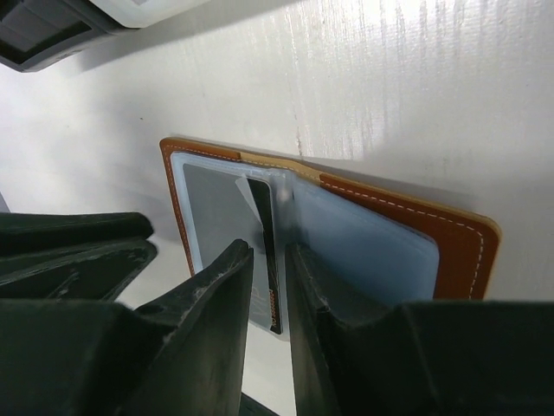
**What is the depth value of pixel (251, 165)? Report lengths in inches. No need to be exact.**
6 inches.

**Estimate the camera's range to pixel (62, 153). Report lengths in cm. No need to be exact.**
29 centimetres.

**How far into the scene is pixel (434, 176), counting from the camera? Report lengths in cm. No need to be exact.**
10 centimetres.

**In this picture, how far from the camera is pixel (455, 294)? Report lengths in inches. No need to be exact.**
4 inches.

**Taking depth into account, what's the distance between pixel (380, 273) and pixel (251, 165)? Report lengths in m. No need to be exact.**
0.07 metres.

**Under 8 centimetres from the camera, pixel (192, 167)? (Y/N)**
N.

